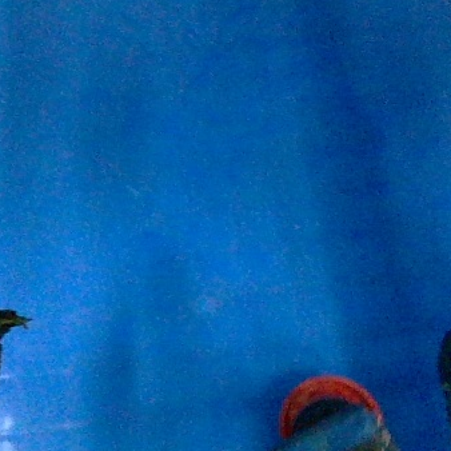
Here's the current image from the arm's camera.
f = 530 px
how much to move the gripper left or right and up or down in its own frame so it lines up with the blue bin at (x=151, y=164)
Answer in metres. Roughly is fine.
To center the blue bin at (x=151, y=164) on the tool axis, the gripper moves 0.02m to the left and 0.04m down.

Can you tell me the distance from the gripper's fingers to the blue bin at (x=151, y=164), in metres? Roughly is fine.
Right now, the blue bin at (x=151, y=164) is 0.19m from the gripper tips.

